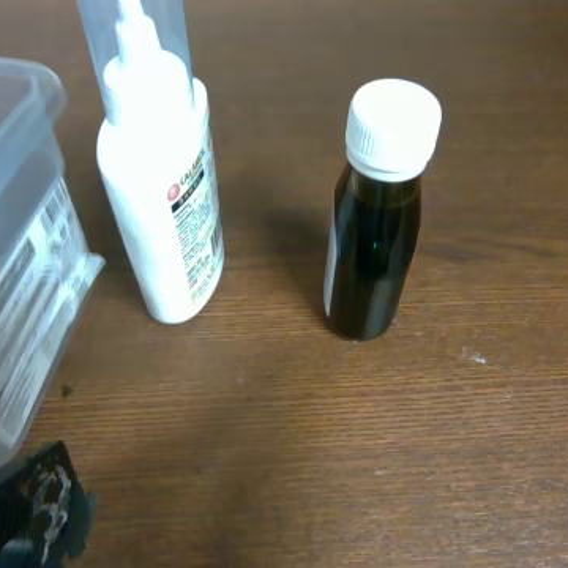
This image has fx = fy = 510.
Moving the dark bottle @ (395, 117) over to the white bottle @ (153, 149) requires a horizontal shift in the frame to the left.
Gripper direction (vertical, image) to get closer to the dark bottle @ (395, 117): up.
